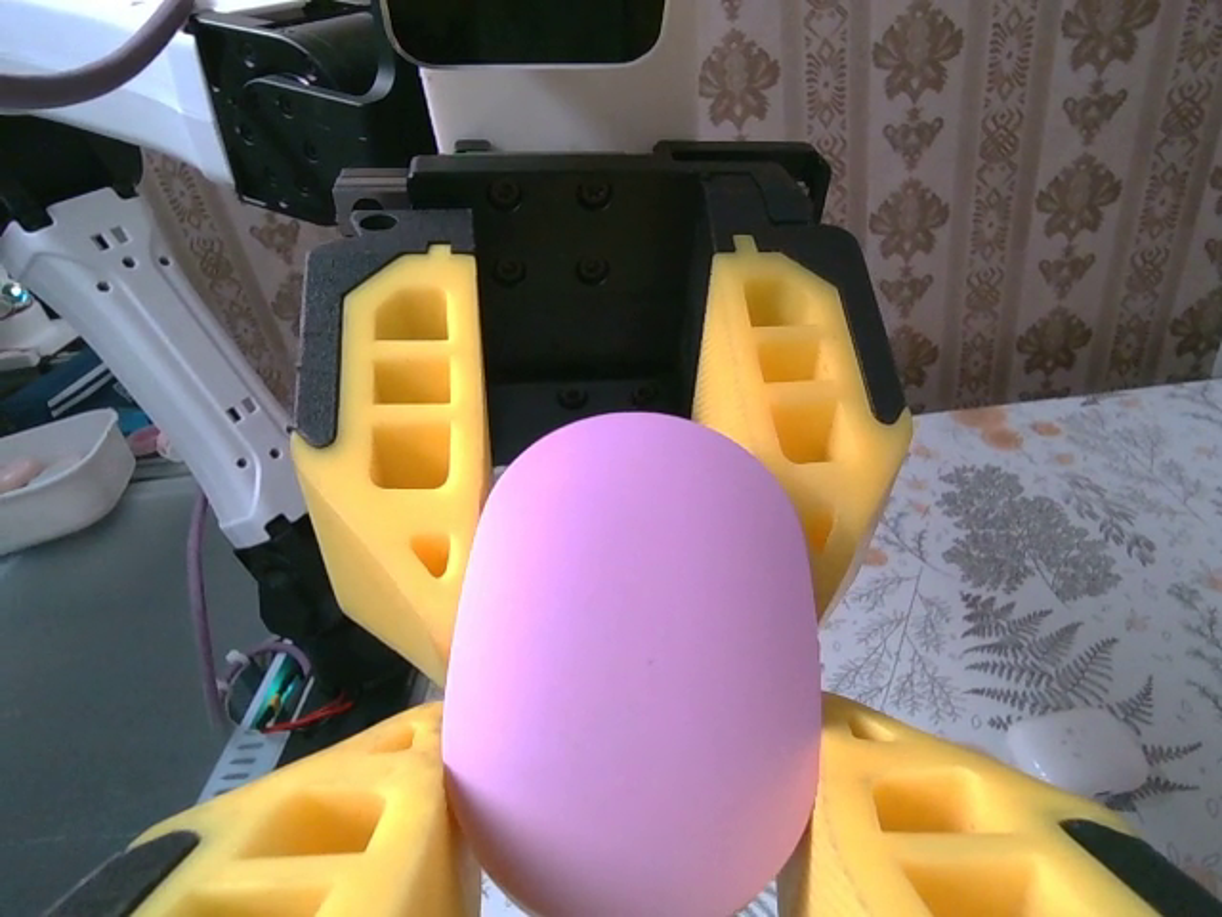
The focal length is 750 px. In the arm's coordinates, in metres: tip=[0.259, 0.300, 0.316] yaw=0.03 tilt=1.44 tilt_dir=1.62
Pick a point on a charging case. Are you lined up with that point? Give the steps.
Charging case: pixel (640, 679)
Where the gripper would land if it went straight down: (626, 742)
Error right in the picture ≈ 0.005 m
Error up in the picture ≈ -0.008 m (measured in the arm's xy plane; from this camera angle, the point appears above the landing spot)
Picture right, in the arm's axes = (cos(yaw), sin(yaw)) = (cos(0.03), sin(0.03)) = (1.000, 0.030)
Picture up, in the arm's axes = (-sin(yaw), cos(yaw)) = (-0.030, 1.000)
Move = error right × picture right + error up × picture up = 0.005 × (1.000, 0.030) + (-0.008) × (-0.030, 1.000) = (0.005, -0.008) m
Goal = tip + move = (0.259, 0.300) + (0.005, -0.008) = (0.264, 0.292) m
Distance to move = √(0.005² + (-0.008)²) = 0.009 m
Lined up (within 0.02 m)? 0.009 < 0.02, so yes
